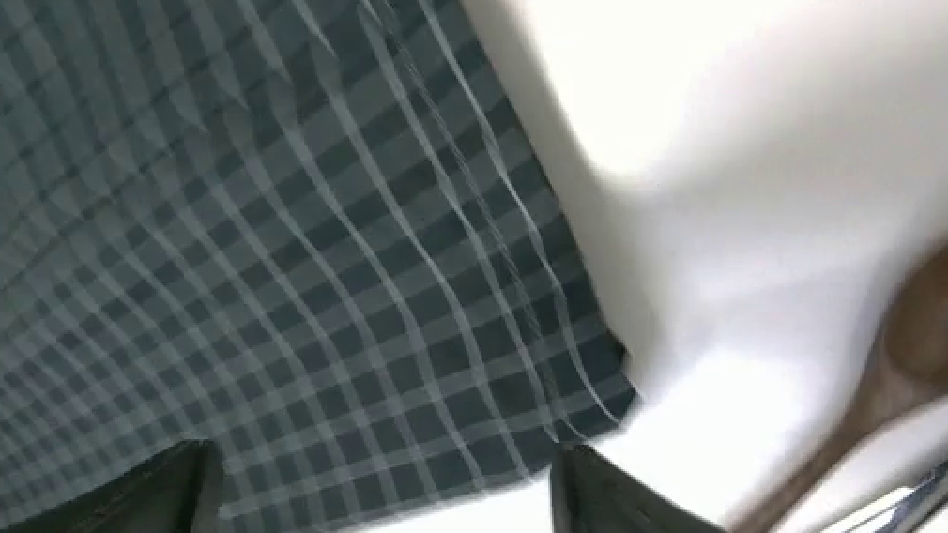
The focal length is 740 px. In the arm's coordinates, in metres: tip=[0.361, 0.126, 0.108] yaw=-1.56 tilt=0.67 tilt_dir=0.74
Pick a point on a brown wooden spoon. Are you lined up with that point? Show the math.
Brown wooden spoon: pixel (933, 342)
Spot straight below the gripper: (522, 339)
Error right in the picture ≈ 0.098 m
Error up in the picture ≈ 0.017 m
Picture right, in the arm's axes = (cos(yaw), sin(yaw)) = (cos(-1.56), sin(-1.56)) = (0.011, -1.000)
Picture up, in the arm's axes = (-sin(yaw), cos(yaw)) = (1.000, 0.011)
Move = error right · picture right + error up · picture up = 0.098 · (0.011, -1.000) + 0.017 · (1.000, 0.011) = (0.018, -0.098) m
New position = tip + move = (0.361, 0.126) + (0.018, -0.098) = (0.379, 0.028) m
Length of the move = √(0.018² + (-0.098)²) = 0.100 m
Lined up (within 0.02 m)? 0.100 ≥ 0.02, so no
